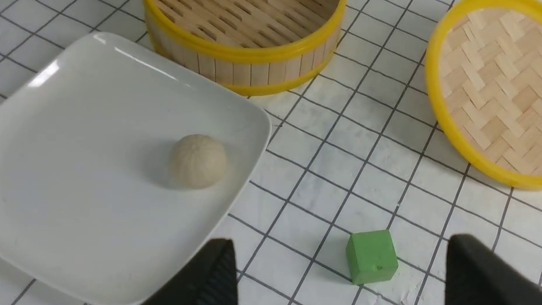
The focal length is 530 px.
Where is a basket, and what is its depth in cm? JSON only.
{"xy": [262, 47], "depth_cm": 57.9}
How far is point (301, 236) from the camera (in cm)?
48.5
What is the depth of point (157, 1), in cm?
59.1
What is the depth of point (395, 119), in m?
0.579
